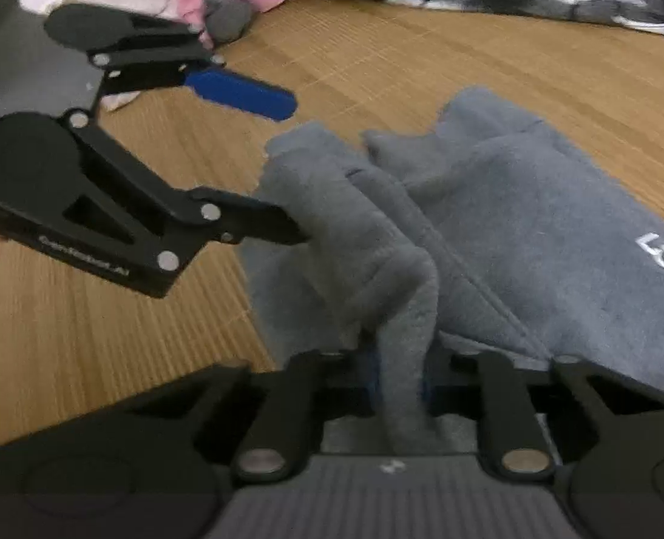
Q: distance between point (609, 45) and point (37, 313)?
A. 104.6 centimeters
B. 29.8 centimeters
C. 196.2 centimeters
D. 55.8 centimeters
D. 55.8 centimeters
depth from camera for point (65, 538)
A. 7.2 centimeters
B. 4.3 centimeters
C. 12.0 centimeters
B. 4.3 centimeters
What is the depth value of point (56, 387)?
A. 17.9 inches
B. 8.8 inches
B. 8.8 inches
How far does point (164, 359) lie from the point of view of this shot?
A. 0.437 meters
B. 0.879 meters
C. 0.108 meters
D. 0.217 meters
D. 0.217 meters
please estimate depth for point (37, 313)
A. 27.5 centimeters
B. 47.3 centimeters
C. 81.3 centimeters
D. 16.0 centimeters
A. 27.5 centimeters
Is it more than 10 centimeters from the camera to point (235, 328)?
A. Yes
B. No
A. Yes
